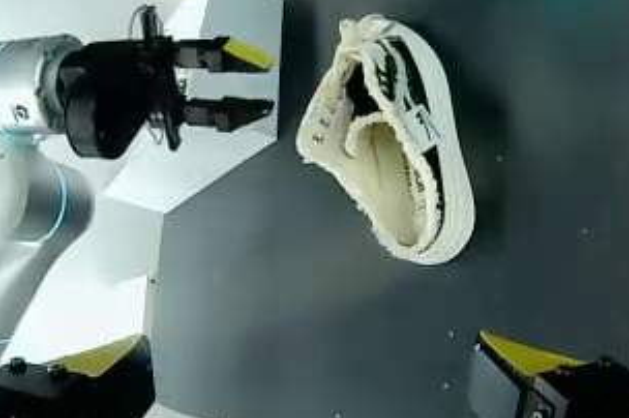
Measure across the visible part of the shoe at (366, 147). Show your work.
Actual size ≈ 12.8 cm
Edge pixels: (308, 161), (455, 128)
Apparent size = sqrt((455 - 308)^2 + (161 - 128)^2) = 151 px
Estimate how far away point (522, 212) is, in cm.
29.9
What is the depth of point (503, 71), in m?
0.34
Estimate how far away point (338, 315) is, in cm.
41.8
